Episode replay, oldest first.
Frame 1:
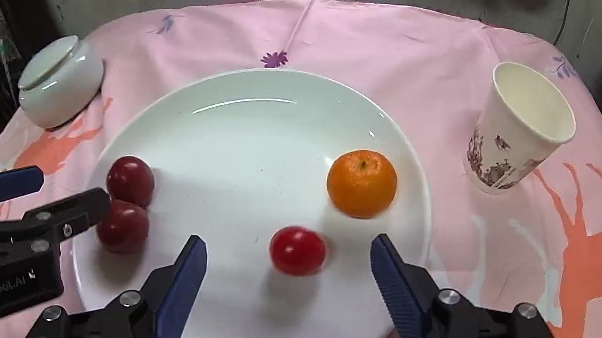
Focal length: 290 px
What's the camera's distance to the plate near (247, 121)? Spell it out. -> Twenty-five centimetres.
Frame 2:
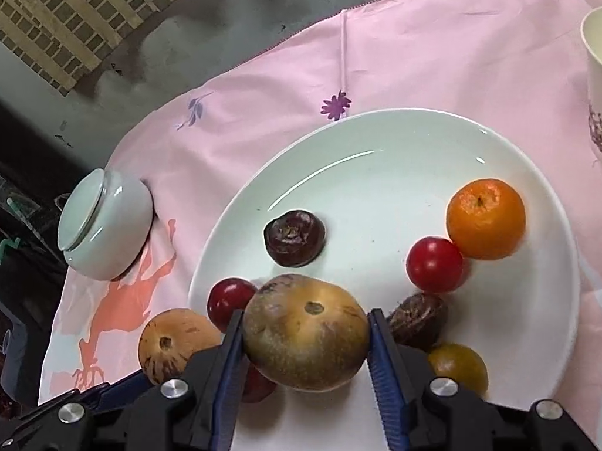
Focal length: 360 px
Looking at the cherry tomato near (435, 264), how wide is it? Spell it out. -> Three centimetres.
